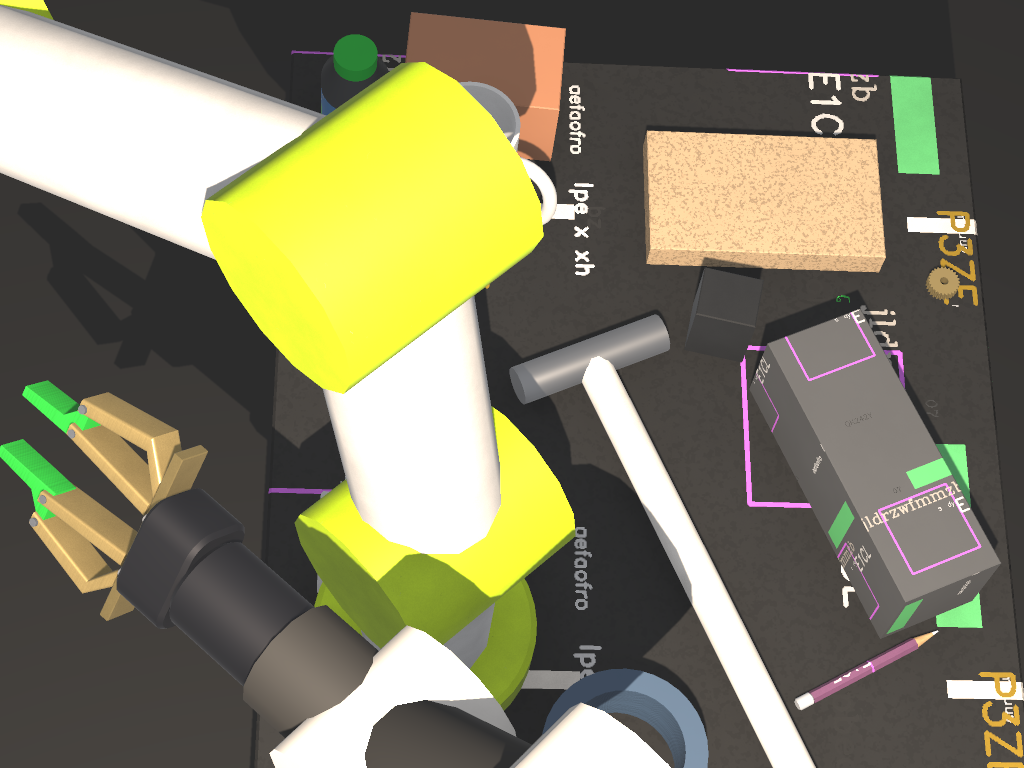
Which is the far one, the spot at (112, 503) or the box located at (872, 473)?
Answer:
The spot at (112, 503).
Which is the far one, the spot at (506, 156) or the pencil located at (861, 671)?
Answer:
The pencil located at (861, 671).
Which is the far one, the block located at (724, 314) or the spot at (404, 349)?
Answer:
The block located at (724, 314).
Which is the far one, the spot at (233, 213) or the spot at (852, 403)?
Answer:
The spot at (852, 403).
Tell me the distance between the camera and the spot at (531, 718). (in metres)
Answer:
1.43 meters.
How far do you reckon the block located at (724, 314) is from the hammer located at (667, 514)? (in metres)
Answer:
0.14 meters.
